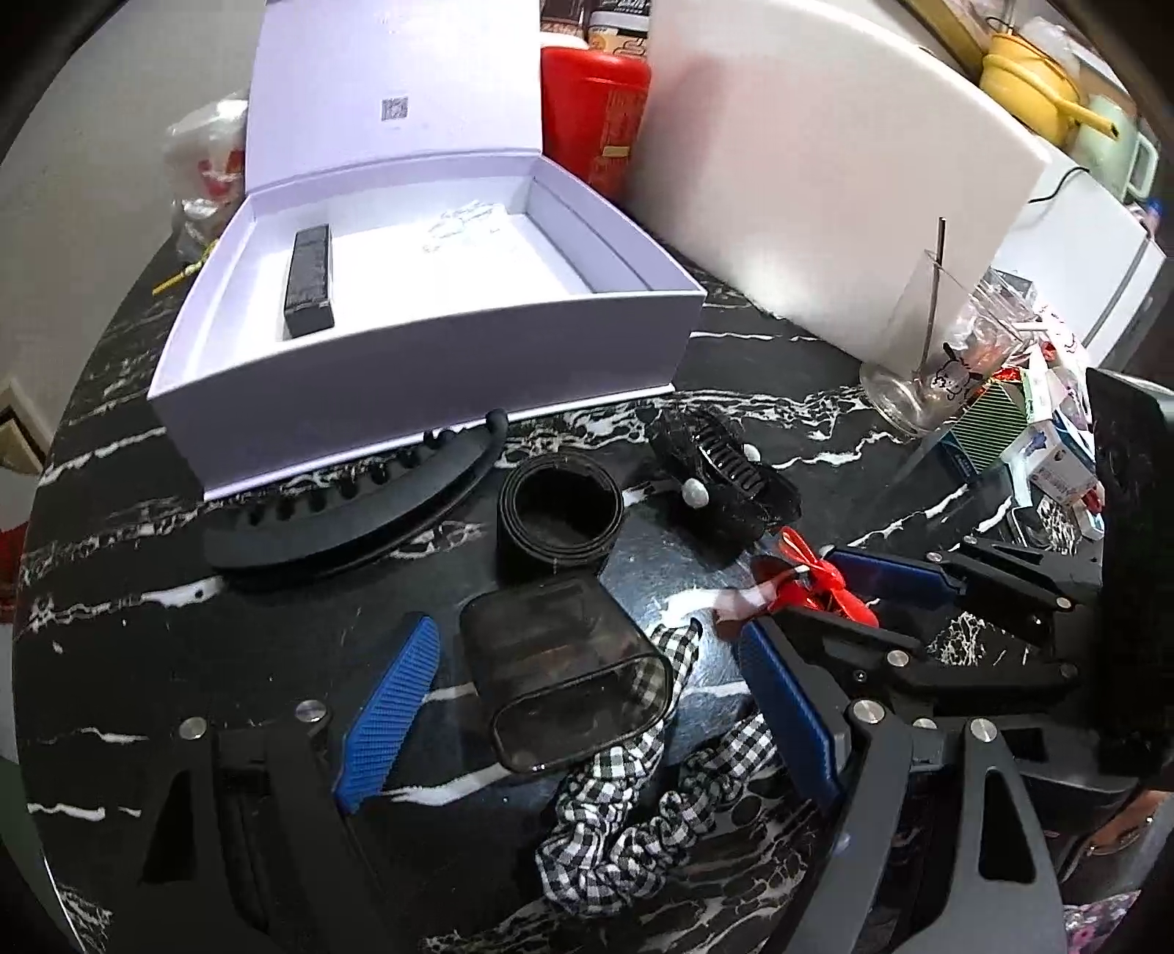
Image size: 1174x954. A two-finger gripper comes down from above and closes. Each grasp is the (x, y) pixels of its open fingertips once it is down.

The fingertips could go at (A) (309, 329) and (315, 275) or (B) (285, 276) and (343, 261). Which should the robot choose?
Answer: B

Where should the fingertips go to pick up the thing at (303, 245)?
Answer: [[277, 290], [349, 271]]

